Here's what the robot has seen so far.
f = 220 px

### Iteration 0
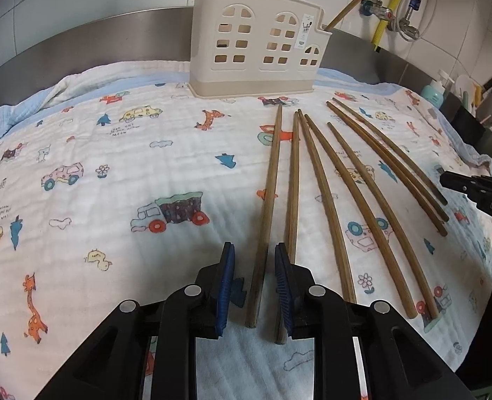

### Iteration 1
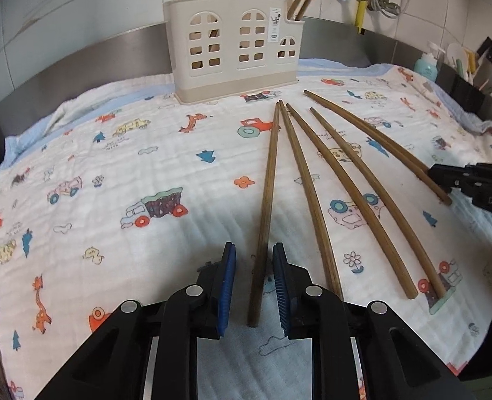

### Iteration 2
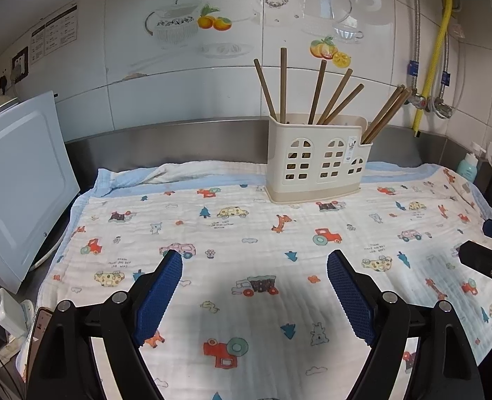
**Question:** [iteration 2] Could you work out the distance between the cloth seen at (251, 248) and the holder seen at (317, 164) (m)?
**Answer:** 0.171m

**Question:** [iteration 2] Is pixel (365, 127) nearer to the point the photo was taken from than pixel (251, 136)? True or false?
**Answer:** true

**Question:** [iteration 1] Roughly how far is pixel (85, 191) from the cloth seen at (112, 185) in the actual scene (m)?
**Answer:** 0.033m

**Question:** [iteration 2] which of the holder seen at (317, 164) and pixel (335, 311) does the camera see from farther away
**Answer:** the holder seen at (317, 164)

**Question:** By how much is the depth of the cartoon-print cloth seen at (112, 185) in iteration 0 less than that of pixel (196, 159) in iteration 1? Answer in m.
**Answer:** 0.040m

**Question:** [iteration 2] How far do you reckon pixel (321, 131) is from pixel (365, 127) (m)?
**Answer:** 0.129m

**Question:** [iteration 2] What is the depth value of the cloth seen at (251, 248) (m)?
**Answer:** 0.292m

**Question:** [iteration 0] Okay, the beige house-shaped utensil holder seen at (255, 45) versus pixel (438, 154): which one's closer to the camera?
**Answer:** the beige house-shaped utensil holder seen at (255, 45)

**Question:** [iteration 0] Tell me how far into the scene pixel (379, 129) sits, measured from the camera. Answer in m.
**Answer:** 0.273m

